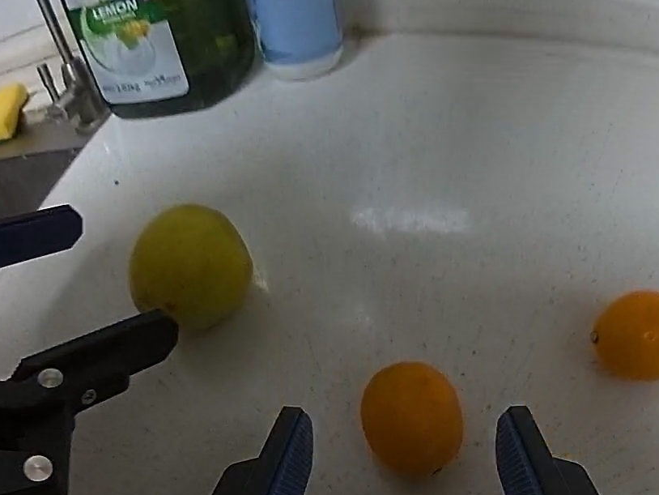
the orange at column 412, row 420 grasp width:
3 cm
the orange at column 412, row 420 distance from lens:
14 cm
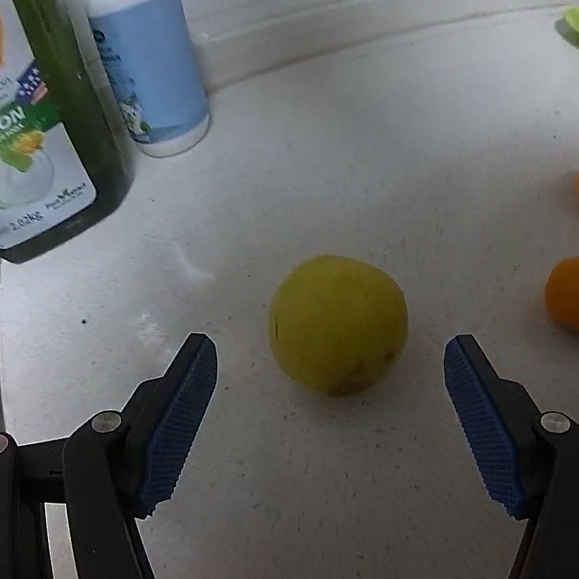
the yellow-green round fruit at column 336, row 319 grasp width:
5 cm
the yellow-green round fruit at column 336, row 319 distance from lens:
13 cm
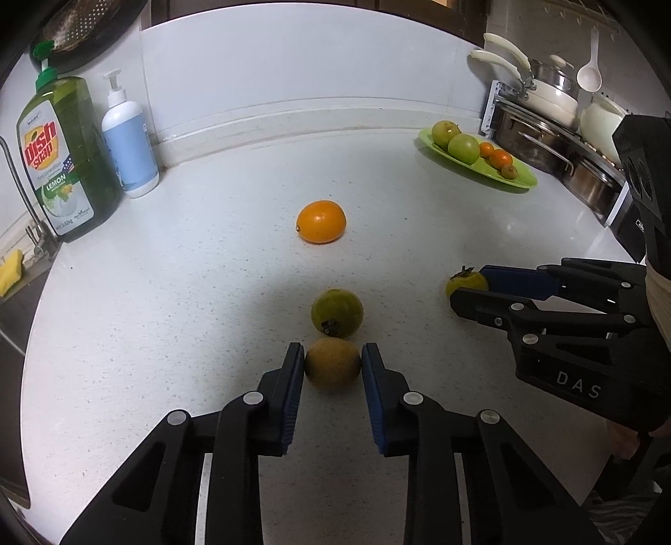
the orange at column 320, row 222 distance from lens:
18 cm
